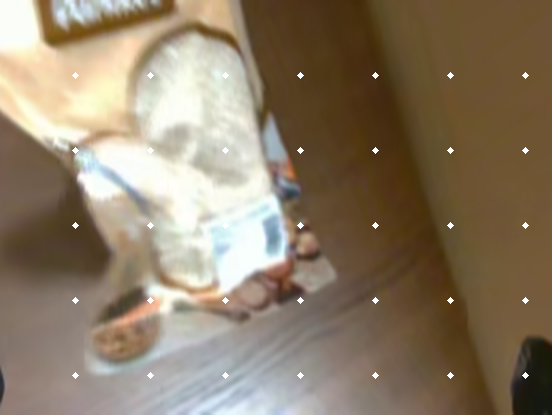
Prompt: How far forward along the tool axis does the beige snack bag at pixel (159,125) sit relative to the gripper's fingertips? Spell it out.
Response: sixteen centimetres

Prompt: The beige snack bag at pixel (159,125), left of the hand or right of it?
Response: left

